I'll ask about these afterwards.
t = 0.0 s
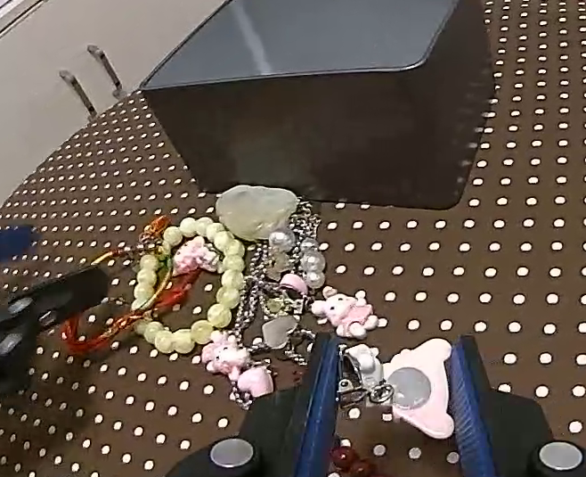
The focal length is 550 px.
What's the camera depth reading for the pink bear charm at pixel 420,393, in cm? 12.2
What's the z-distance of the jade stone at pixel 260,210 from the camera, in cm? 24.5
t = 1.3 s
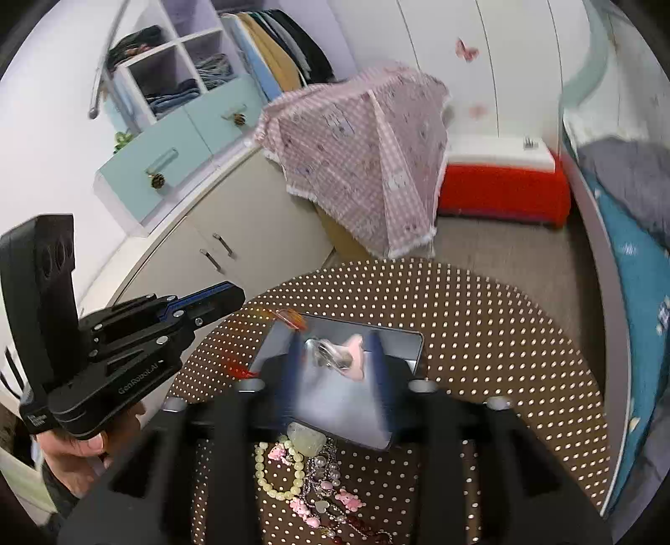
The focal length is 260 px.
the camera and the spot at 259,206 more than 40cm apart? yep
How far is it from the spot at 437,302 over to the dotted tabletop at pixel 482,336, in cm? 6.5
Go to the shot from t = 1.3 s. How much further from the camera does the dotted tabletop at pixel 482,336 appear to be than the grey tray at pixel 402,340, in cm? 3.4
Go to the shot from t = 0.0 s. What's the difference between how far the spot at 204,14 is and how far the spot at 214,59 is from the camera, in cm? 77.8
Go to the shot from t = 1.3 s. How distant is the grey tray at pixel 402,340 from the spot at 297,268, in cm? 99.9
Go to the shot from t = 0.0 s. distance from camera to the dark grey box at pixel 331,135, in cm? 21.5
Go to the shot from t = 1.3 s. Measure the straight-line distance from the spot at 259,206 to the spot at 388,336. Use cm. 84.7
